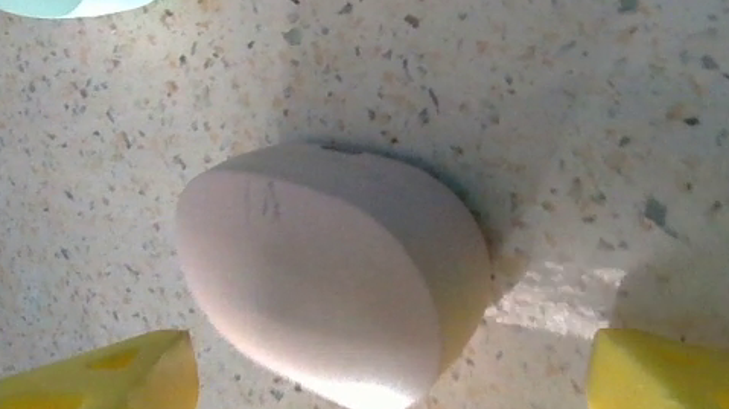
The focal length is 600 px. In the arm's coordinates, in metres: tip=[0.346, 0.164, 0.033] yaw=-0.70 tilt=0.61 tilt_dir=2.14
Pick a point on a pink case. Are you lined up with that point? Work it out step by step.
Pink case: at (335, 279)
Going straight down, the gripper lands at: (391, 361)
Gap right in the image ~ -0.007 m
Gap up in the image ~ 0.013 m
Image right, in the arm's axes = (cos(yaw), sin(yaw)) = (cos(-0.70), sin(-0.70)) = (0.765, -0.644)
Image up, in the arm's axes = (-sin(yaw), cos(yaw)) = (0.644, 0.765)
Move = gap right * image right + gap up * image up = -0.007 * (0.765, -0.644) + 0.013 * (0.644, 0.765) = (0.003, 0.014) m
New position = tip + move = (0.346, 0.164) + (0.003, 0.014) = (0.349, 0.178) m
Length of the move = sqrt(0.003**2 + 0.014**2) = 0.014 m
Lined up (within 0.02 m)? 0.014 < 0.02, so yes
